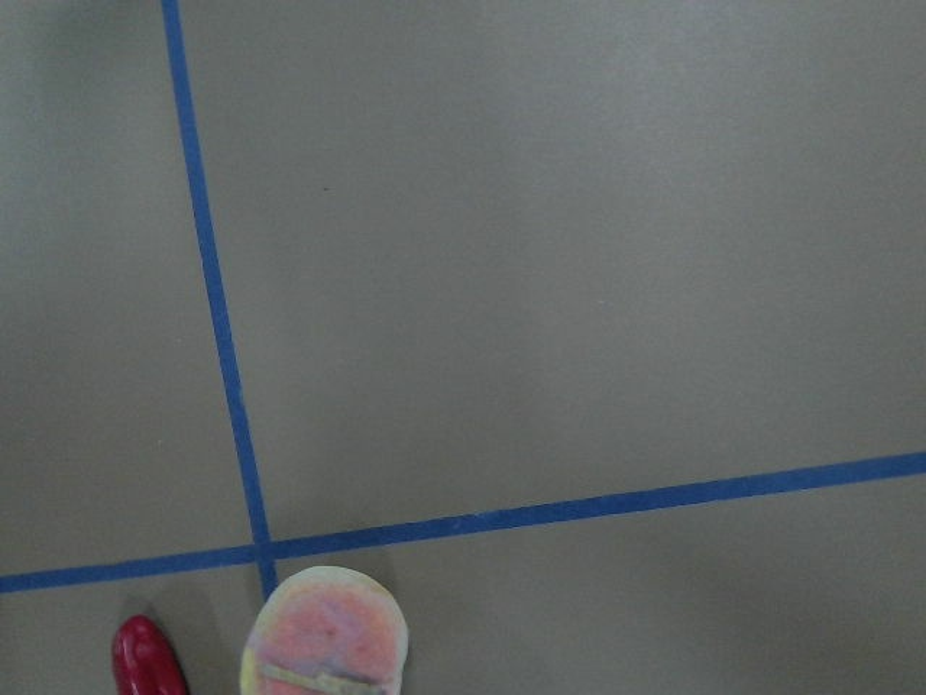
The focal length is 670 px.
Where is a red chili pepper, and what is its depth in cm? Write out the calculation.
Location: (146, 669)
Edge pixels: (112, 655), (174, 655)
Size in the image = 174 − 112 = 62 px
Real size ≈ 3.3 cm
Distance = focal length × real size ÷ size in the image = 670 × 3.3 ÷ 62 = 35.7 cm
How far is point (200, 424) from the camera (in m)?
0.375
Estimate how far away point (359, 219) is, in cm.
35.9
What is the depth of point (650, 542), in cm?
33.0
